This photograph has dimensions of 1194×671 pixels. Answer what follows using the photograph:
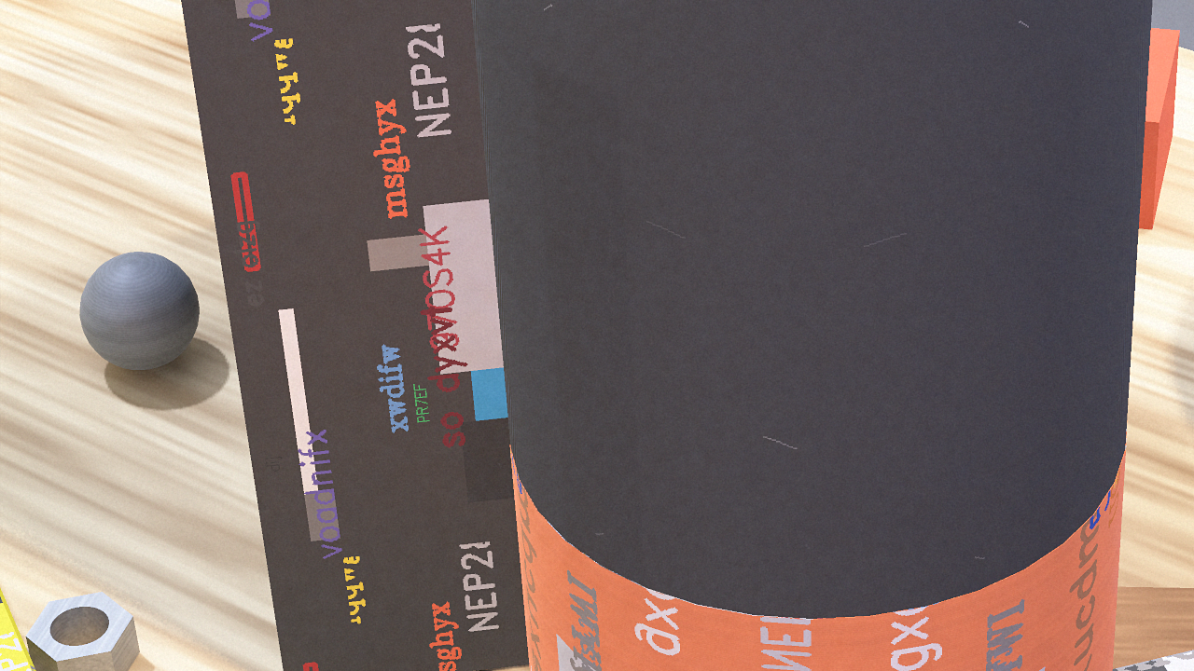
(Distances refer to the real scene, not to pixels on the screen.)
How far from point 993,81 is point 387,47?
0.655 ft

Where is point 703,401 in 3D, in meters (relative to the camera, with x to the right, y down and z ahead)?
(0.013, 0.008, 0.388)

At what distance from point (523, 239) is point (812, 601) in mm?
61

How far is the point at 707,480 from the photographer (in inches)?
15.56

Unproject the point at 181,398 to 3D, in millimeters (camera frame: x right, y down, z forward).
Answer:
(-96, 15, 712)

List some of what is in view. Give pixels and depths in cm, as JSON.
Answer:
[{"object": "ball", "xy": [139, 310], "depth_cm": 70.4}]

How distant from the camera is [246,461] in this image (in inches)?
27.23

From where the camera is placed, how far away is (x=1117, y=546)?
43.8 cm

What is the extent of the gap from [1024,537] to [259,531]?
11.60 inches

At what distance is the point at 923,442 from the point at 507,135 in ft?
0.215

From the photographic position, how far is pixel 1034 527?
0.408 m

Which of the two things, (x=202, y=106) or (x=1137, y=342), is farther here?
(x=1137, y=342)

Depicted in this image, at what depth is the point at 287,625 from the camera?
618mm

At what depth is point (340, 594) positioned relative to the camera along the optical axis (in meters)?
0.614

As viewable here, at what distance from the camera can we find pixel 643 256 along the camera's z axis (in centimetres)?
37.9

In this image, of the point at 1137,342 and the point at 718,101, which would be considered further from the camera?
the point at 1137,342

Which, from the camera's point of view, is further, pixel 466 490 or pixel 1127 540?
pixel 1127 540

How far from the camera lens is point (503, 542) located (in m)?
0.611
